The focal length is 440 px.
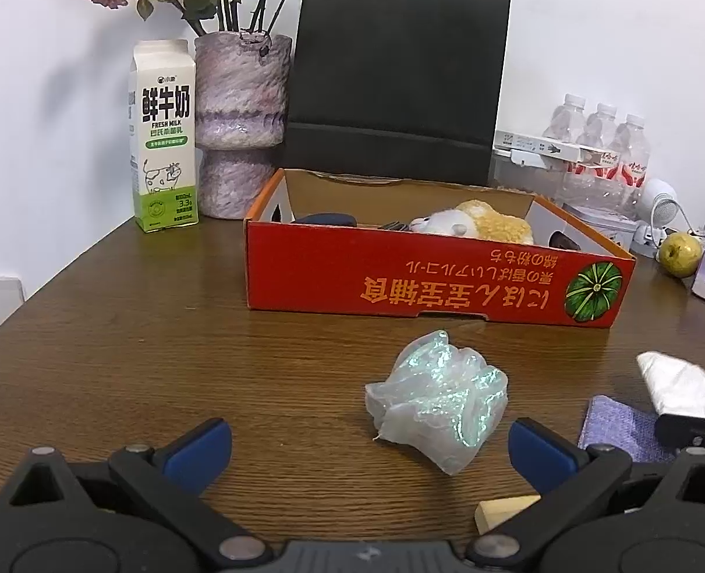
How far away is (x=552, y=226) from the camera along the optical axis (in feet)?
1.537

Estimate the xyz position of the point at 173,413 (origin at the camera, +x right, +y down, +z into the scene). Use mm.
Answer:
(-100, 69, 219)

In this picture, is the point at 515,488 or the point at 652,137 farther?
the point at 652,137

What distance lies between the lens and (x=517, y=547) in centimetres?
5.6

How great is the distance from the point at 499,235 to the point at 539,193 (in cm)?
15.2

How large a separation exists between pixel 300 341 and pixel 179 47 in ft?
1.310

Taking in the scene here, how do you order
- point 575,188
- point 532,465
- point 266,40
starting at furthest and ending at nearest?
point 575,188
point 266,40
point 532,465

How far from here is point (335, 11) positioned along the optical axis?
1.454 ft

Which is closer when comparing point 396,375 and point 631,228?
point 396,375

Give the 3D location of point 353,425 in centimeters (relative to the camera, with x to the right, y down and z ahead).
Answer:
(0.0, 7.4, 22.4)

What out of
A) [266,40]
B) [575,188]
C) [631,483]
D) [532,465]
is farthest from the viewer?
[575,188]

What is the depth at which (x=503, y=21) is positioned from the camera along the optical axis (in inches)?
16.97

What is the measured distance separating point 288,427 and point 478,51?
46.5cm

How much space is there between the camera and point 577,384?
10.62 inches

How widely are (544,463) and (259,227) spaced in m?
0.242

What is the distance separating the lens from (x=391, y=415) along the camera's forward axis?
187mm

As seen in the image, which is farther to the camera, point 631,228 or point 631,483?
point 631,228

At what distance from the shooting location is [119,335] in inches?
11.12

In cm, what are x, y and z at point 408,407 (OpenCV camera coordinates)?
(2.4, 5.2, 18.1)

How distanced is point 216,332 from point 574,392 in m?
0.253

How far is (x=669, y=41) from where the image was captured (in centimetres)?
51.5

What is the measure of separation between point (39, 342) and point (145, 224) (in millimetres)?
243

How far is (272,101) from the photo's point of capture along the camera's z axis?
1.594 feet
